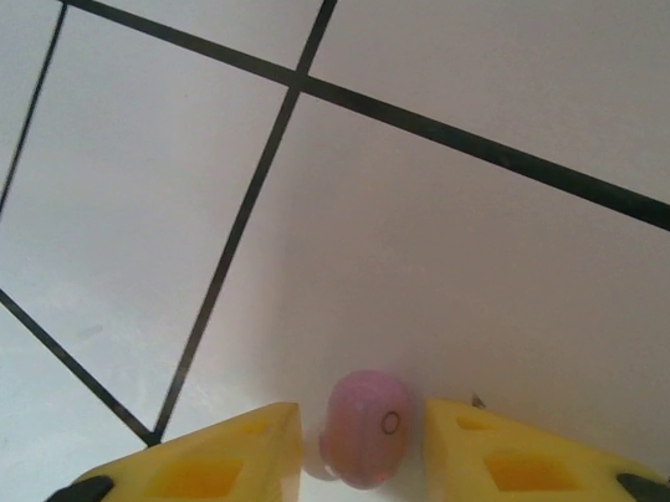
**Question:** depth from camera for the pinkish earbud
(a) 9 centimetres (b) 19 centimetres (c) 4 centimetres
**Answer:** a

